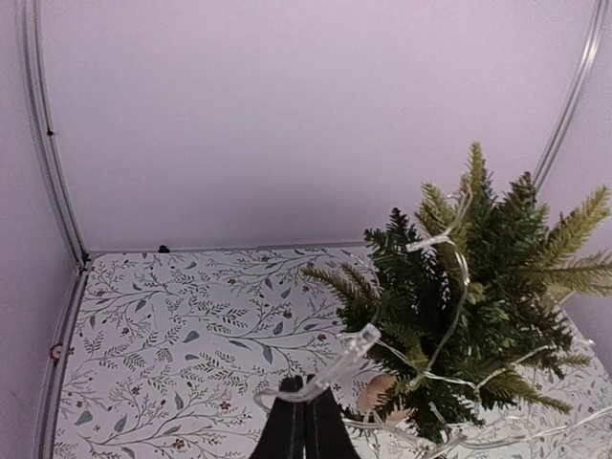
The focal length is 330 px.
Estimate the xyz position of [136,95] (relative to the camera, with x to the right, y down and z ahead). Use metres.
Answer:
(-0.275, -0.214, 0.461)

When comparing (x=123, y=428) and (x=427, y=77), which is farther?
(x=427, y=77)

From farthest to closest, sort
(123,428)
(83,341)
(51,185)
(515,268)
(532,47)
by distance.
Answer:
(532,47) > (51,185) > (83,341) > (123,428) > (515,268)

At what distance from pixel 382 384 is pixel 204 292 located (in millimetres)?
352

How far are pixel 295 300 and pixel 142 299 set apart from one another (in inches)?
11.19

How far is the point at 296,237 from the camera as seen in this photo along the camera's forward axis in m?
0.736

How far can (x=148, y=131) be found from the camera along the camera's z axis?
0.506 meters

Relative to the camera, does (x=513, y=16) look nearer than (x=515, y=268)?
No

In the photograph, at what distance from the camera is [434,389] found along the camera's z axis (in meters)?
0.250

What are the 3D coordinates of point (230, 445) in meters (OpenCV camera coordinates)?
(-0.099, 0.301, 0.370)

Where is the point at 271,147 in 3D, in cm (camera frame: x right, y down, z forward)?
(-5.9, -14.2, 58.5)

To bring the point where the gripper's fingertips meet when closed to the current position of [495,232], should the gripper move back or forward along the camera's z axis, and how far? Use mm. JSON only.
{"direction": "forward", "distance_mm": 120}

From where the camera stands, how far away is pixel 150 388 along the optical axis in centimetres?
41.1

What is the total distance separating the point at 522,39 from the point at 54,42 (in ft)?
2.955

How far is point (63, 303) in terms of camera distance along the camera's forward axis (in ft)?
1.680

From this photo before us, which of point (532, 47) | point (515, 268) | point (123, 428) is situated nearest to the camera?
point (515, 268)

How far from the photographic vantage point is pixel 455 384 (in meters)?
0.231

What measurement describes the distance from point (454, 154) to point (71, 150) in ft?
2.624

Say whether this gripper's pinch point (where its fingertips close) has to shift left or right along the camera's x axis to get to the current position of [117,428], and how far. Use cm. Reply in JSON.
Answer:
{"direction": "left", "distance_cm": 26.4}

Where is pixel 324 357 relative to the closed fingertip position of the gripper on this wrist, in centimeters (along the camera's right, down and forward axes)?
(3.5, 16.6, 41.5)

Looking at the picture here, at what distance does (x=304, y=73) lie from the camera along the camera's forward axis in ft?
1.666

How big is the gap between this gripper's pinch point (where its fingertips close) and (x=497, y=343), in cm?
16.2

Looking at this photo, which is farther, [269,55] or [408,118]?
[408,118]

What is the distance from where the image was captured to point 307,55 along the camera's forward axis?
489 mm

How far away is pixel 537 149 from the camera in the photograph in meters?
0.734

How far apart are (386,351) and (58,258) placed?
0.624 metres

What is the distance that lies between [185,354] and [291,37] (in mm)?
535
